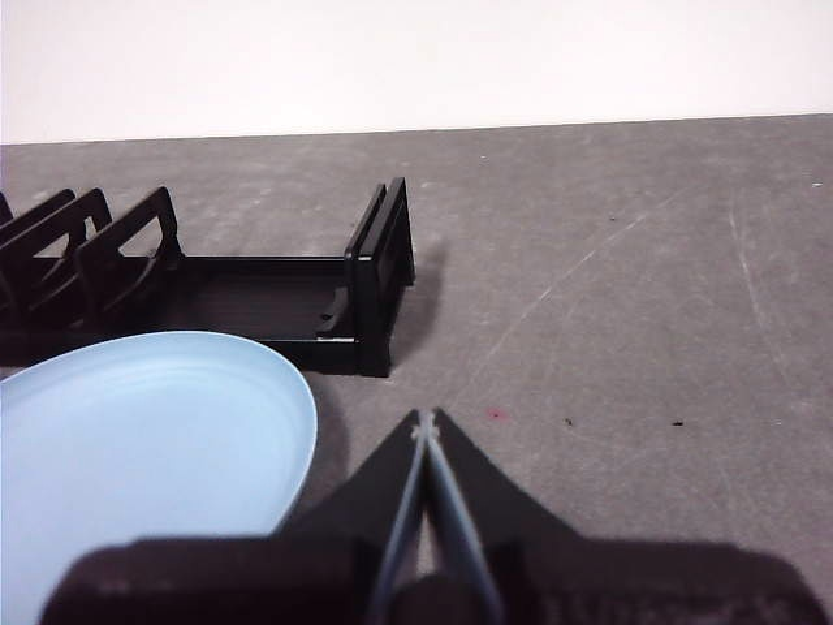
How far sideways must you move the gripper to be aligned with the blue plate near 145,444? 0.148 metres left
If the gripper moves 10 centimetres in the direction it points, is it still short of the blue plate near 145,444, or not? Yes
